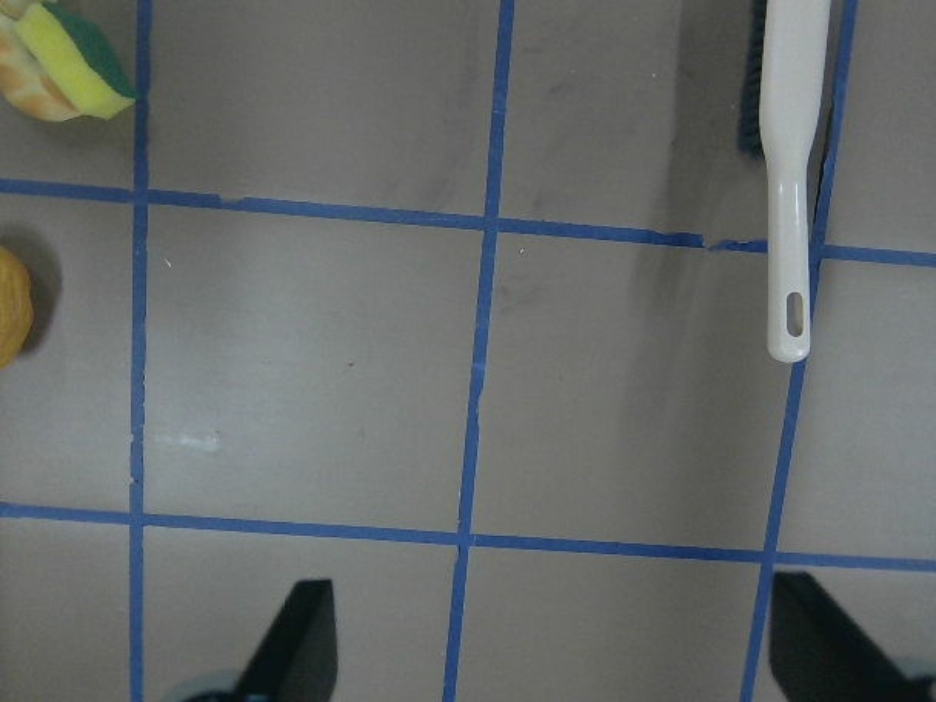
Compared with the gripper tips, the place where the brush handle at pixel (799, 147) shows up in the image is higher.
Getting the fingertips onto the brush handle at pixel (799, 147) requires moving 17.6 centimeters to the right, 14.5 centimeters up and 30.8 centimeters forward.
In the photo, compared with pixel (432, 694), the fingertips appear higher.
